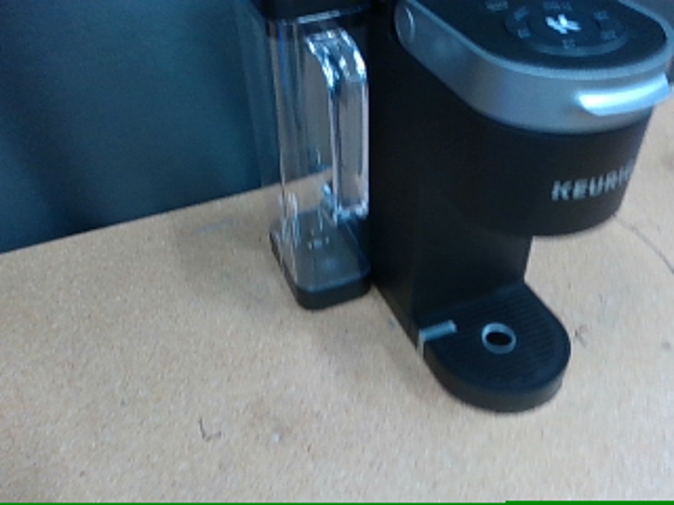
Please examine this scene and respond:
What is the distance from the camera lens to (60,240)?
2.317 ft

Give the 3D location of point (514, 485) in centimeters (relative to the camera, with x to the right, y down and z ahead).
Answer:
(12.5, 17.4, 48.5)

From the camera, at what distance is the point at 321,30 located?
43.1cm

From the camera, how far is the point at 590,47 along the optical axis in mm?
342

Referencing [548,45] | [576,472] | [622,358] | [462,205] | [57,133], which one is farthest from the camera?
[57,133]

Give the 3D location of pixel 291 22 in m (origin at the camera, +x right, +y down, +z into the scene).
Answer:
(-0.036, -0.150, 0.423)

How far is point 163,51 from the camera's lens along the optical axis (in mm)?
637

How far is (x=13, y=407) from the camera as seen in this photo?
55.1 centimetres

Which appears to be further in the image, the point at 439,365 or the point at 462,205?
the point at 439,365

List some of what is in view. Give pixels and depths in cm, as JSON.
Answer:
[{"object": "worktop", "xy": [169, 379], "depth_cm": 56.6}]

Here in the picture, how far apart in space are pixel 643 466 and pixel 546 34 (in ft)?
1.096

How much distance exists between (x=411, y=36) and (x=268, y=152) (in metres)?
0.179

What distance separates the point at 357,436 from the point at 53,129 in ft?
1.394

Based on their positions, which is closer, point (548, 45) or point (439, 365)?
point (548, 45)

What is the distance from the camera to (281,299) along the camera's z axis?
2.071 feet

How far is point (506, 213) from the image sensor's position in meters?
0.392

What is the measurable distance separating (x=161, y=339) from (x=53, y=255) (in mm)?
183

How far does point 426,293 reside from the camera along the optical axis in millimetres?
557
